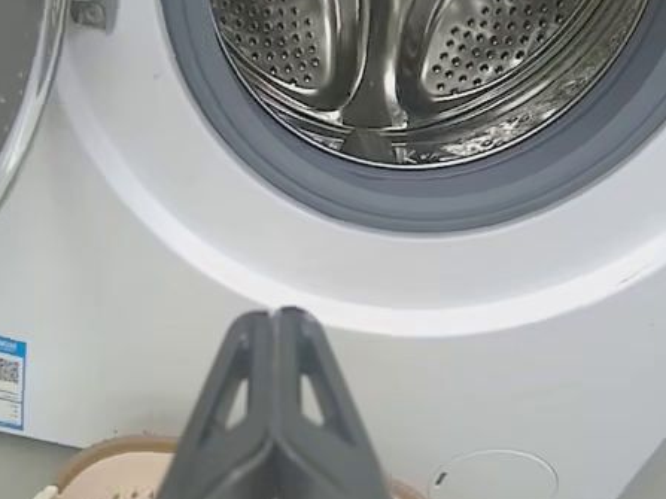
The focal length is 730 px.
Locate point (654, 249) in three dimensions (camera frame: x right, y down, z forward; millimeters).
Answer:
(227, 1, 530)

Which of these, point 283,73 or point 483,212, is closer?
point 483,212

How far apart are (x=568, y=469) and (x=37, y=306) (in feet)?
1.541

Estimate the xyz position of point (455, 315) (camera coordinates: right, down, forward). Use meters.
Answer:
(0.092, 0.051, 0.565)

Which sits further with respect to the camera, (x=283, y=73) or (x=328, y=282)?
(x=283, y=73)

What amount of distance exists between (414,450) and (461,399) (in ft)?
0.231

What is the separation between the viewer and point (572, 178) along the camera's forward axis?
20.23 inches

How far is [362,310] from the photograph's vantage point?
56.3cm

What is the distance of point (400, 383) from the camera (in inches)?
23.18

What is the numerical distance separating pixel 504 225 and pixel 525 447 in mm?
214

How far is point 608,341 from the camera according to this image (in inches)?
22.18

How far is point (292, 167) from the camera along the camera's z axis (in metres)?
0.515

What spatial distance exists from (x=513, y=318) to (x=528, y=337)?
2.0cm

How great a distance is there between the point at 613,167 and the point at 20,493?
554 millimetres

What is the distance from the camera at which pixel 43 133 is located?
1.567 ft

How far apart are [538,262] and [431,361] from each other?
111 mm

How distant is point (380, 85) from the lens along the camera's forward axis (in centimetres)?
86.5

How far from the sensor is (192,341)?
569 mm

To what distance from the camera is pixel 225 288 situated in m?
0.541

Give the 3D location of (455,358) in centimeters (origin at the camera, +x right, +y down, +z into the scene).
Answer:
(9.4, 8.6, 57.4)
